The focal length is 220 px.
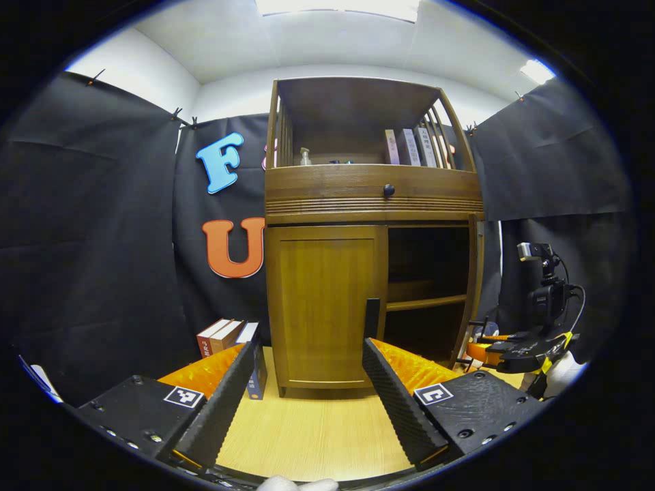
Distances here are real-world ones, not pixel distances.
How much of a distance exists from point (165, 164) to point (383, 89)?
97.7 cm

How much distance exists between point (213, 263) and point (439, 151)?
41.67 inches

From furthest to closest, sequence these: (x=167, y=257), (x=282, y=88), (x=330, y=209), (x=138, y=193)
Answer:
1. (x=167, y=257)
2. (x=138, y=193)
3. (x=282, y=88)
4. (x=330, y=209)

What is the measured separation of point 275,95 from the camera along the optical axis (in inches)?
18.40

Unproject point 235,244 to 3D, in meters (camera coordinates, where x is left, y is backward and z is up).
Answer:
(0.397, -0.888, 0.006)

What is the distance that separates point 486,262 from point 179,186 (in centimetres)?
163.2

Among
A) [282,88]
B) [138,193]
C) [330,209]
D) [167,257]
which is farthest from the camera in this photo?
[167,257]

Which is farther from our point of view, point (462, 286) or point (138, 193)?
point (138, 193)

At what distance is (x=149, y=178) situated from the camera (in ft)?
2.186

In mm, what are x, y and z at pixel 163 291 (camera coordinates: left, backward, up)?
(707, -732, -227)

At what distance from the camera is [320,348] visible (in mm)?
462

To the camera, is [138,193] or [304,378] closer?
[304,378]

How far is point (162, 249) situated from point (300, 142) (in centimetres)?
78.4

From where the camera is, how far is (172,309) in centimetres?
76.5

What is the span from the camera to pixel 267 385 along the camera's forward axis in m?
0.535

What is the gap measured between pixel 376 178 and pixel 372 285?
10.35 inches

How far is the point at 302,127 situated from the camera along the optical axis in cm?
75.8

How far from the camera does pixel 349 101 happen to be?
598 mm

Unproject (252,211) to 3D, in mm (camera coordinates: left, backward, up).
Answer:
(322, -896, 171)

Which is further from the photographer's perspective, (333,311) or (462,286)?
(462,286)

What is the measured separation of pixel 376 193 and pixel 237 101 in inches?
43.72

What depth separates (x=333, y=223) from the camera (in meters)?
0.452

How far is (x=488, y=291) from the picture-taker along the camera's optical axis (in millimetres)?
948
